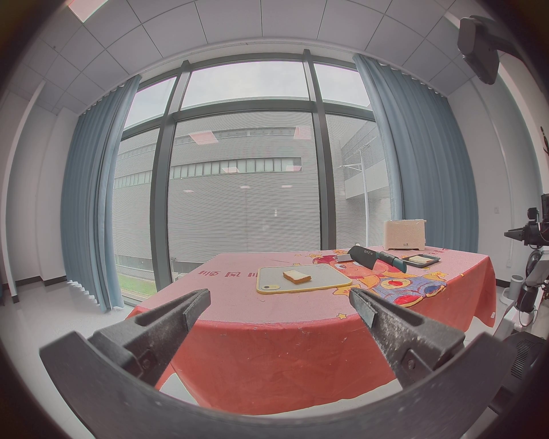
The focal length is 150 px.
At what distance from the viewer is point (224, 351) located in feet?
0.657

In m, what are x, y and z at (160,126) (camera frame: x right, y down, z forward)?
(-1.092, -0.897, 1.077)

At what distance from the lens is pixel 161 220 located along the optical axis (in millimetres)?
1161

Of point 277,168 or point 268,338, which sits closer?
point 268,338

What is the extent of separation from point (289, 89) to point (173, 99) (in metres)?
1.203

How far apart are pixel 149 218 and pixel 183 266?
56.4 centimetres

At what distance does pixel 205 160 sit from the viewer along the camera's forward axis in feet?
3.955

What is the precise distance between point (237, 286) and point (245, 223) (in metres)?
0.863

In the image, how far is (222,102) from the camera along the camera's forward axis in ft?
3.928

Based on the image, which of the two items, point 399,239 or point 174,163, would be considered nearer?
point 399,239

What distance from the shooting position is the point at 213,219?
1209 mm

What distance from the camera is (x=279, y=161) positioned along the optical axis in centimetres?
121.0

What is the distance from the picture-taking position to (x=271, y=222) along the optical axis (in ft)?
3.973

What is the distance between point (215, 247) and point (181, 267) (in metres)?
0.409

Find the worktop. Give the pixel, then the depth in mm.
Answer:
(229,302), 288 mm

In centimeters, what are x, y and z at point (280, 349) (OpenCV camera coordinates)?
(1.0, 21.8, 20.3)

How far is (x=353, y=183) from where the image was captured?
3.908 feet

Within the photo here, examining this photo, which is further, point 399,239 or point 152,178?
point 152,178
